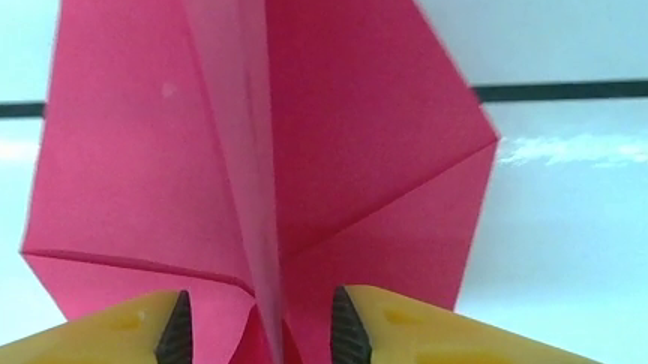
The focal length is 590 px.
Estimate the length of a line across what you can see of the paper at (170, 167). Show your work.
Real span ≈ 10.5 cm
Edge pixels: (27, 259), (417, 10)
Span in pixels = sqrt((417 - 27)^2 + (259 - 10)^2) = 463 px
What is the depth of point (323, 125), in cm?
12.6
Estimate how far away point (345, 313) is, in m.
0.080
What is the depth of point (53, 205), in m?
0.137
